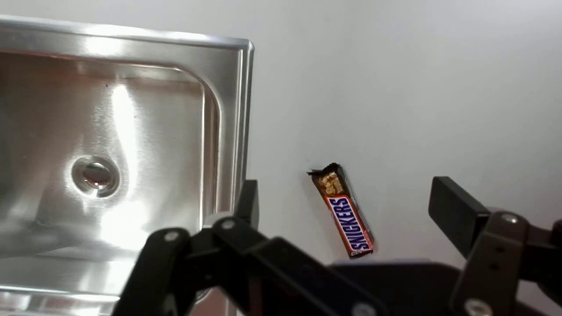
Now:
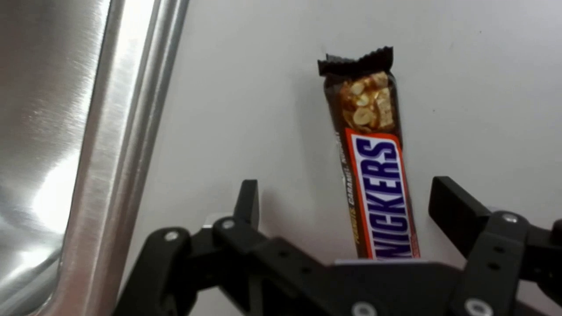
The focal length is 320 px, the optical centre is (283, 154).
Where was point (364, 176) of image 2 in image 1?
[336, 213]
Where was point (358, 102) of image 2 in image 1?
[326, 185]
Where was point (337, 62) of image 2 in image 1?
[315, 172]
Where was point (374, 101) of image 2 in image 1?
[332, 184]
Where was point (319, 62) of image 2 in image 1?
[307, 172]
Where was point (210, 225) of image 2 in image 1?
on the gripper
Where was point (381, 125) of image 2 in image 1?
[338, 192]
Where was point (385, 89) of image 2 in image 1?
[336, 178]
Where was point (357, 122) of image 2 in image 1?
[328, 193]
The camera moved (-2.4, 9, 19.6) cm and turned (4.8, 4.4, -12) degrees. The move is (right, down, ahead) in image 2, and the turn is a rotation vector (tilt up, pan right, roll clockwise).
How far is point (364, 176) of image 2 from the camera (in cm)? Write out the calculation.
Match in image 1: (336, 213)
Lens distortion: small
With the camera's turn undone = (336, 213) rotated by (-4.8, -4.4, 12) degrees = (296, 248)
Parallax in y = 248 - 176 = 72 px
Pixels from centre = 248 - 154 = 94 px
Depth = (focal length · move down - pixels from centre · move ahead) / parallax = (320 · 9 - 94 · 19.6) / 72 = (2880 - 1842.4) / 72 = 1037.6 / 72 = 14.4 cm
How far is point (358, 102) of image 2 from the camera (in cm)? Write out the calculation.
Match in image 1: (326, 185)
Lens distortion: small
With the camera's turn undone = (326, 185) rotated by (-4.8, -4.4, 12) degrees = (292, 218)
Parallax in y = 218 - 102 = 116 px
Pixels from centre = 218 - 154 = 64 px
Depth = (focal length · move down - pixels from centre · move ahead) / parallax = (320 · 9 - 64 · 19.6) / 116 = (2880 - 1254.4) / 116 = 1625.6 / 116 = 14.0 cm
